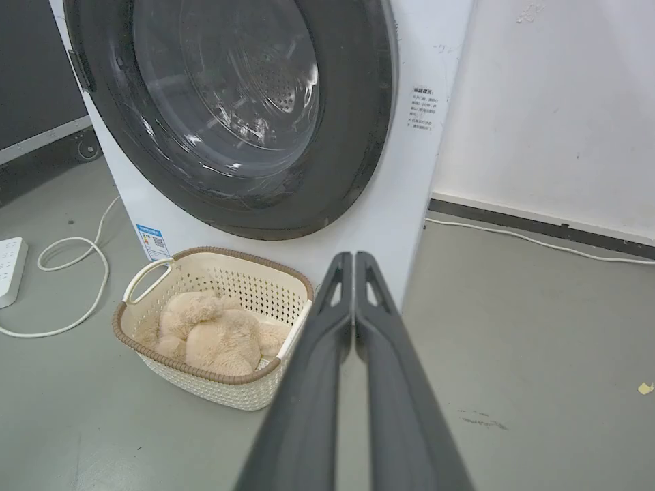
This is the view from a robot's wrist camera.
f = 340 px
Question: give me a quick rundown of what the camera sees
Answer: A white front-loading washer or dryer with a big dark round door stands on a grey floor against a white wall. In front of it is a cream basket with a brown rim holding a fluffy beige item, and a white power strip and cable are on the floor at the left. The dark gripper jaws come up from the bottom of the frame.

Question: depth of the door near column 231, row 110
Answer: 54.2 centimeters

Question: The door near column 231, row 110 from the spot at column 157, row 21, distance?
Answer: 15.4 centimeters

Question: What's the z-distance of the spot at column 553, row 443 from the camera?
Answer: 54.0 centimeters

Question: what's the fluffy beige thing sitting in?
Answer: the cream basket

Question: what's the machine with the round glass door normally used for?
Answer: washing or drying clothes

